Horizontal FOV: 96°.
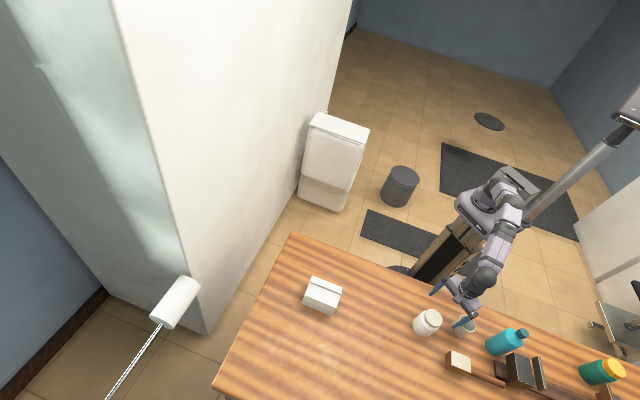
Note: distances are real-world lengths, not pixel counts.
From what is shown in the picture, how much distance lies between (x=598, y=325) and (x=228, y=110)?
3021mm

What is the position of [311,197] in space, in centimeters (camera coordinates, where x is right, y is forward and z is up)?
(-7.7, 262.0, 2.3)

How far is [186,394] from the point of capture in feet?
5.199

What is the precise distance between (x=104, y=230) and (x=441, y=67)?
6488 mm

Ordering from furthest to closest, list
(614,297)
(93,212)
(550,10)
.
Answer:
1. (550,10)
2. (614,297)
3. (93,212)

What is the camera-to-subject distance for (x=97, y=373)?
1572 millimetres

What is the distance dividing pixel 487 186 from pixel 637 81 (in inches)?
195.16

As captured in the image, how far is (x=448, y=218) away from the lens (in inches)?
115.32

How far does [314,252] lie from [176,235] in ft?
1.930

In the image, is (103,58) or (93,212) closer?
(103,58)

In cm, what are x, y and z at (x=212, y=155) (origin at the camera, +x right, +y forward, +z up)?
(-37.9, 101.5, 15.7)

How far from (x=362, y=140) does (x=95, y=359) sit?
206.7 cm

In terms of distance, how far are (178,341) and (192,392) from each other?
29.9 centimetres

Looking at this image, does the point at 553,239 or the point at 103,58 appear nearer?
the point at 103,58

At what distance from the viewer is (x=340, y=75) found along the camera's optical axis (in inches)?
186.37

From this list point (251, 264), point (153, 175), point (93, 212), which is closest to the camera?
point (153, 175)

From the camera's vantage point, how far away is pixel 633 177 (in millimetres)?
3629

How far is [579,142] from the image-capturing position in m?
4.751

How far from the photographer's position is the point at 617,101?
4325 millimetres

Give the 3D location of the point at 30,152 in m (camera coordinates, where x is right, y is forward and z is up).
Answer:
(-0.939, 0.933, 0.154)

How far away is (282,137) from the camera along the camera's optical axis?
1.750 meters

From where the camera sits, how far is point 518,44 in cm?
595.3

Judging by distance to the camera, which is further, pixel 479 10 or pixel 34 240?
pixel 479 10
